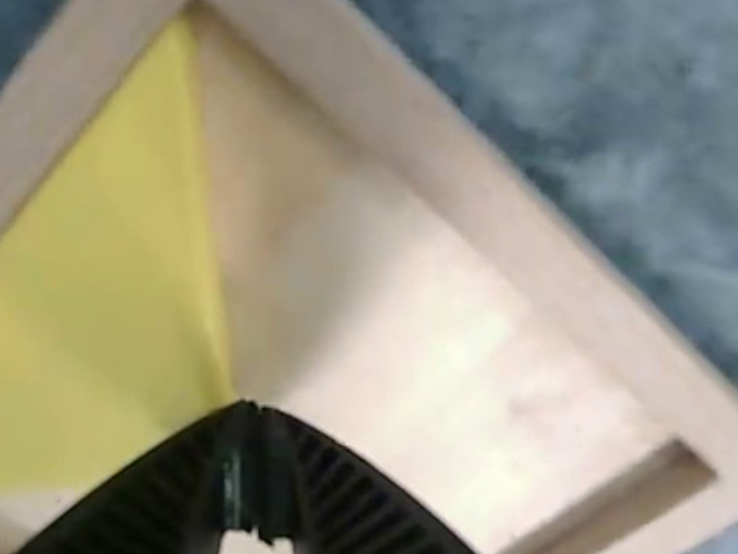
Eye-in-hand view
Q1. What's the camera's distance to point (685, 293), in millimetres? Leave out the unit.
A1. 120

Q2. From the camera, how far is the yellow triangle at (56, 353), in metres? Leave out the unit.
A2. 0.110

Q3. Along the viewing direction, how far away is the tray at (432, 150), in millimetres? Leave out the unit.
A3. 98

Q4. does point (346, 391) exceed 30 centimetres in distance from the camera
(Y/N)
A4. N

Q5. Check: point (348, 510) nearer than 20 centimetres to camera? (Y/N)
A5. Y

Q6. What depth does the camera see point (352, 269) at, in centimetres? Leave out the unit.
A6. 11.4

